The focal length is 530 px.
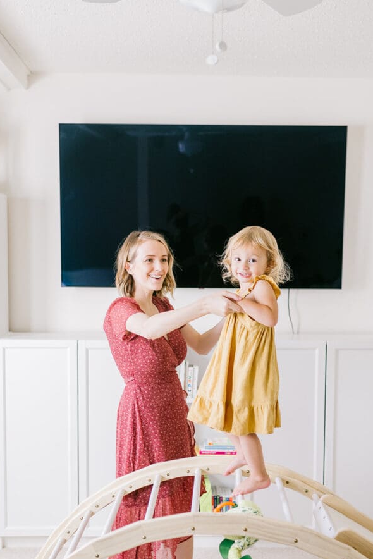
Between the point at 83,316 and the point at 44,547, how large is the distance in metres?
1.40

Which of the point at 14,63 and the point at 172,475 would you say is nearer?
the point at 172,475

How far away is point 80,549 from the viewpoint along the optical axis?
1476 mm

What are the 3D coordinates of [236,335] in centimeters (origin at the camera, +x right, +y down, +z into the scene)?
(16, 18, 166)

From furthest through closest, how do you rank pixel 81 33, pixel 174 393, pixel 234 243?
pixel 81 33 → pixel 174 393 → pixel 234 243

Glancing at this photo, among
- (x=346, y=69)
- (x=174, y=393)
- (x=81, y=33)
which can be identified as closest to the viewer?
(x=174, y=393)

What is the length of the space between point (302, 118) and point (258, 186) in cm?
51

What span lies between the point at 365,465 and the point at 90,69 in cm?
266

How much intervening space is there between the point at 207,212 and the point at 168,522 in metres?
1.83

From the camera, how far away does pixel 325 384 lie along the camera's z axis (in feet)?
9.32

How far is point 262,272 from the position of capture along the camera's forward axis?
1635 mm

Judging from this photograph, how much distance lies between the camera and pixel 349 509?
6.12 ft

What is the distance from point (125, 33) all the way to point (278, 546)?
9.06ft

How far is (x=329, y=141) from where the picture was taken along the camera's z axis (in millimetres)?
2946

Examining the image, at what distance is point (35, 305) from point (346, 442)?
6.30ft

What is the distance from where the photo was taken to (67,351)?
2825 mm

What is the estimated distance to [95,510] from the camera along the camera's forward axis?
1950 mm

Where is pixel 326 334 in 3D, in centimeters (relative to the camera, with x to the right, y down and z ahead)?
(82, 32, 307)

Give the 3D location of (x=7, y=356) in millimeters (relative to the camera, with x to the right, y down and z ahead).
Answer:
(-958, 410, 2834)

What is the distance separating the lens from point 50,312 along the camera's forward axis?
312cm

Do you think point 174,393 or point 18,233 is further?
point 18,233

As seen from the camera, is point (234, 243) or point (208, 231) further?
point (208, 231)

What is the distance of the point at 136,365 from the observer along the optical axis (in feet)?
6.53
